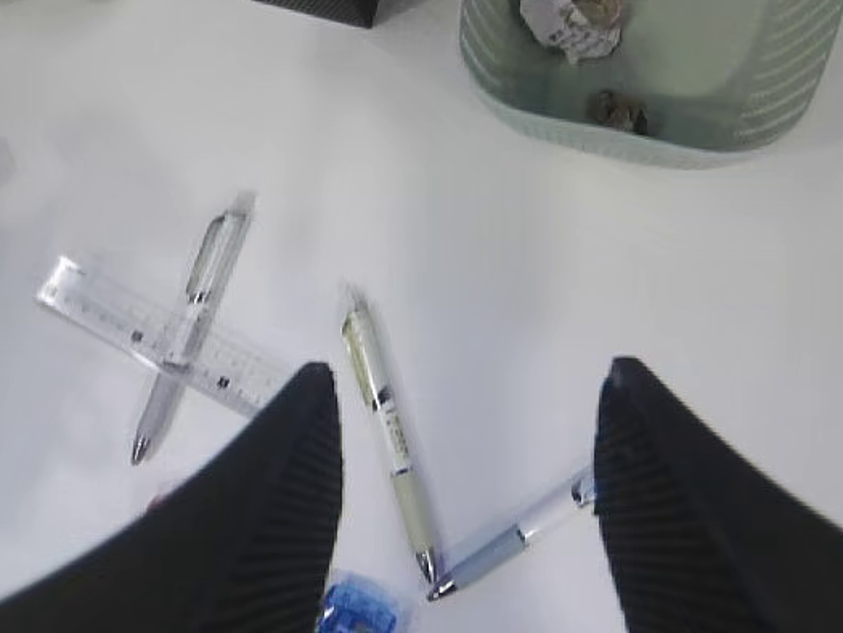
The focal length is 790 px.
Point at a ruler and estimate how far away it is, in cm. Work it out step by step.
Location: (241, 379)
Edges: (147, 367), (173, 315)
Apparent size = √((173 - 147)² + (367 - 315)²) = 58 px
Actual size ≈ 3.1 cm
Depth = focal length · actual size / apparent size = 790 · 3.1 / 58 = 42.2 cm
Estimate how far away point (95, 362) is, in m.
0.419
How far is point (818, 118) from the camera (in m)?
0.401
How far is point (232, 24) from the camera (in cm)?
44.0
